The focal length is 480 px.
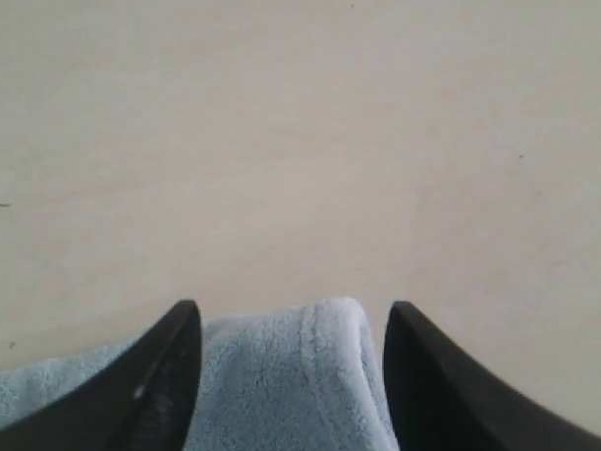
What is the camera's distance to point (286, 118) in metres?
0.282

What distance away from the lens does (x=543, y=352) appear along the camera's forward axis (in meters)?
0.238

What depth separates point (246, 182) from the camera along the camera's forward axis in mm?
271

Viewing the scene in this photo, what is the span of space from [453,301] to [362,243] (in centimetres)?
5.3

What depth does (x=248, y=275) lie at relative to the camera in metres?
0.255

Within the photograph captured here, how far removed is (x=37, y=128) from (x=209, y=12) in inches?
4.99

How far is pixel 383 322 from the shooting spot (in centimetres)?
24.5

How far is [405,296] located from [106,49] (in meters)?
0.234

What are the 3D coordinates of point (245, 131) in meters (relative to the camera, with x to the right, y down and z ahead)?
(-0.032, -0.055, 0.280)

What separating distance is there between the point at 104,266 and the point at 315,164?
12.7cm

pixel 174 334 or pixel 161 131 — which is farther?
pixel 161 131

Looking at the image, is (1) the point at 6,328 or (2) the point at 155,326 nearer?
(2) the point at 155,326

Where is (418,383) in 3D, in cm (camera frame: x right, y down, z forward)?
(2.3, 3.1, 9.7)

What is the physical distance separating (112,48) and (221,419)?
23.1 cm

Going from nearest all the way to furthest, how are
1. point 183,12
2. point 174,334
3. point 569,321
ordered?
point 174,334
point 569,321
point 183,12

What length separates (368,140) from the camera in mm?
275

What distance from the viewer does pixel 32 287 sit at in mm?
258

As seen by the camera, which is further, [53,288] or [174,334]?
[53,288]

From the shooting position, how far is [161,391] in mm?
88

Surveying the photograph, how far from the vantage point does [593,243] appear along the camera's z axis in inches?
9.91

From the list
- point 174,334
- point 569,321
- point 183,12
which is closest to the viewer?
point 174,334

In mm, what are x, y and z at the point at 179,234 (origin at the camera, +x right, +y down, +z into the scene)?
(-66, 5, 263)

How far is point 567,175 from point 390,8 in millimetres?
145
